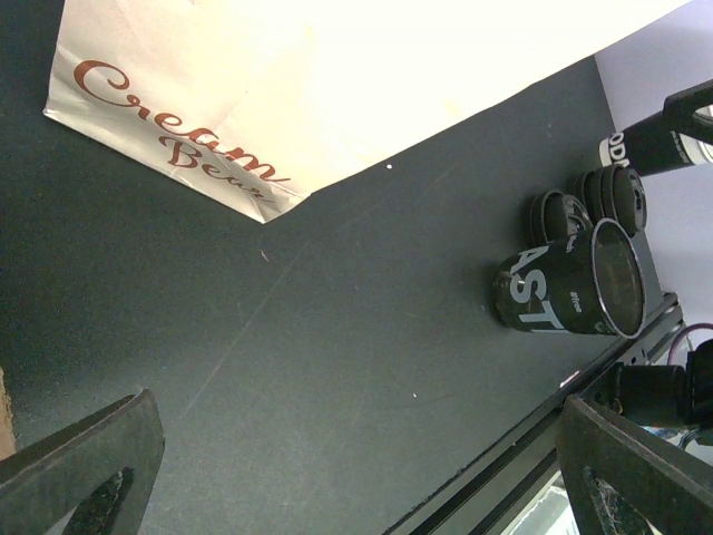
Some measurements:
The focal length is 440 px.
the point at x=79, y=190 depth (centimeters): 19.0
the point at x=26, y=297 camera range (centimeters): 17.2
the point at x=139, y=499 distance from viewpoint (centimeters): 8.7
